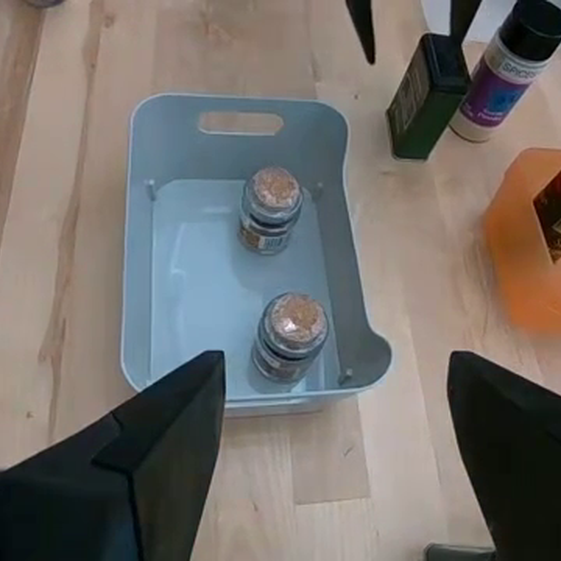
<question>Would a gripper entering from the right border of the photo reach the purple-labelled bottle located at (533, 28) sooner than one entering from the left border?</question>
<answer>Yes.</answer>
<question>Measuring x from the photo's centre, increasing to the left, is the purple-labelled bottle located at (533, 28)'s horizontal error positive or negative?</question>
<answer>Negative.</answer>
